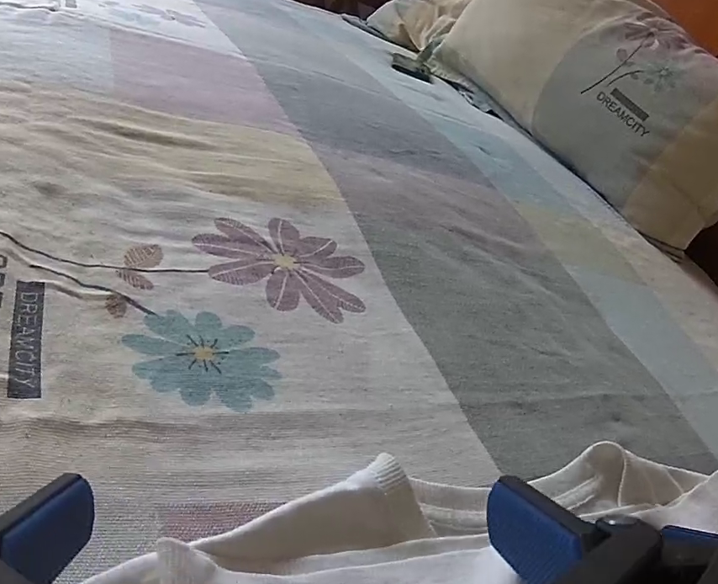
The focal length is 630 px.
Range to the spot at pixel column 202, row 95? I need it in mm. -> The camera is 547 mm from the spot at pixel column 202, row 95.
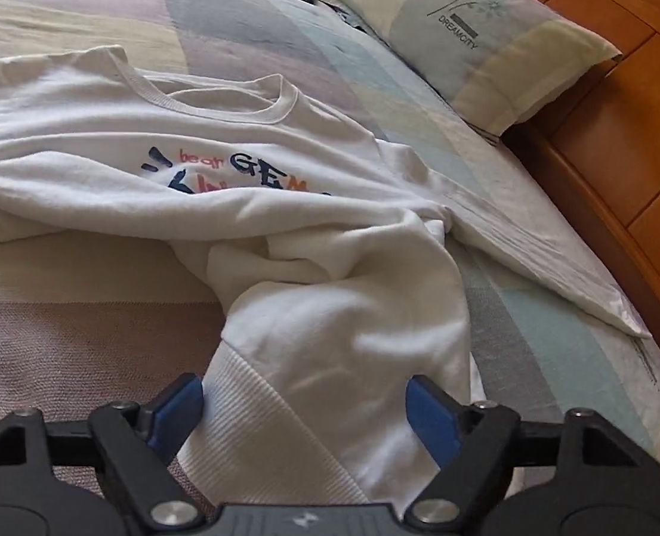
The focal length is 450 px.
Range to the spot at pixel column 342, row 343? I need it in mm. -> The camera is 149 mm from the spot at pixel column 342, row 343.
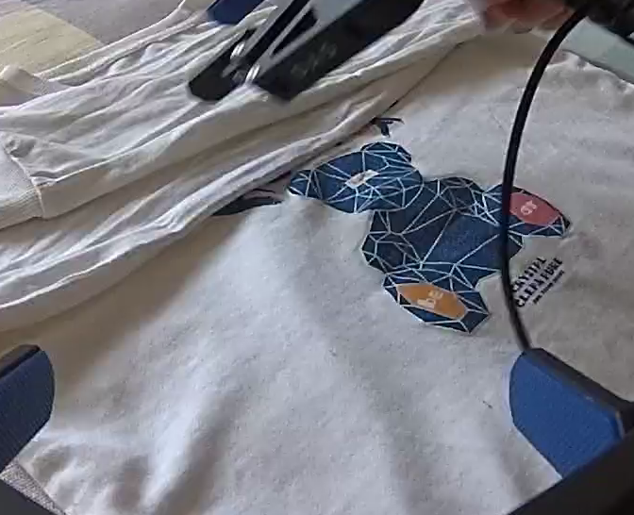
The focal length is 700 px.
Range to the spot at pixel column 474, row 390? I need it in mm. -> The camera is 246 mm from the spot at pixel column 474, row 390.
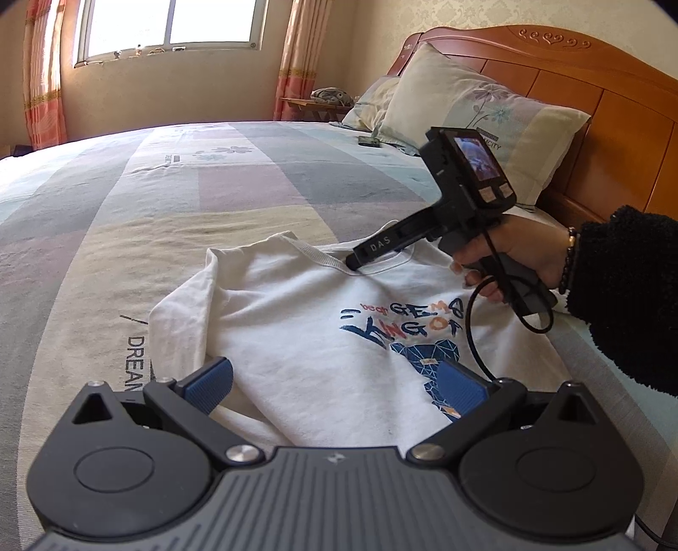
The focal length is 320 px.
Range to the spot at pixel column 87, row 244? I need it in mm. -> The camera is 317 mm from the spot at pixel column 87, row 244.
